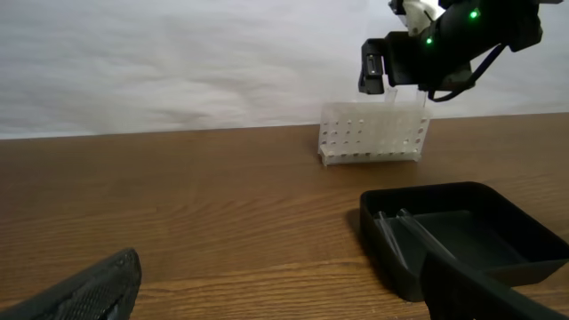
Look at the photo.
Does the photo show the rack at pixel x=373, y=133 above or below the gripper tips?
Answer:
The rack at pixel x=373, y=133 appears above the gripper tips in the photo.
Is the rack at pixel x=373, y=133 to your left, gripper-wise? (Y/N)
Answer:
N
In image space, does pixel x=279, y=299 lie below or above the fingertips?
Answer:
In the photo, pixel x=279, y=299 is below the fingertips.
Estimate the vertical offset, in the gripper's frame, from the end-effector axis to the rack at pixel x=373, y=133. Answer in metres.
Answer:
It's 0.097 m down in the gripper's frame.
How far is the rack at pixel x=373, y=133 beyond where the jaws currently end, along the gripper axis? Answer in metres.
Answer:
Around 0.382 m forward.
